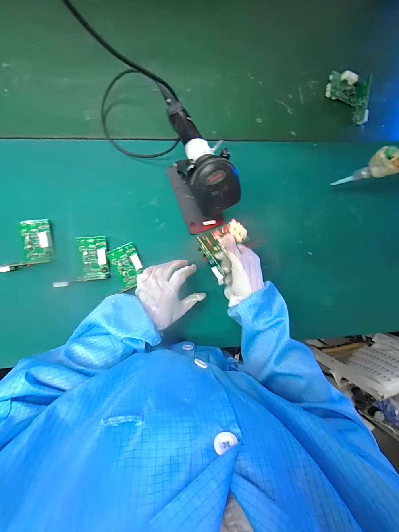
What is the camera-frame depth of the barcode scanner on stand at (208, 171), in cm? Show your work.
Edges: (170, 98), (215, 226)
True size parallel to the image plane: about 23.9 cm
Size in pixels = sqrt((215 - 170)^2 + (226 - 98)^2) = 136 px
Focal length: about 250 px
Distance from the camera = focal length * true size / size in pixels = 250 * 23.9 / 136 = 43.9 cm
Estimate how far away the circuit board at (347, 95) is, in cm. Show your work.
Edges: (354, 72), (354, 124)
True size parallel to the image plane: about 12.1 cm
Size in pixels = 124 - 72 = 52 px
Distance from the camera = focal length * true size / size in pixels = 250 * 12.1 / 52 = 58.2 cm
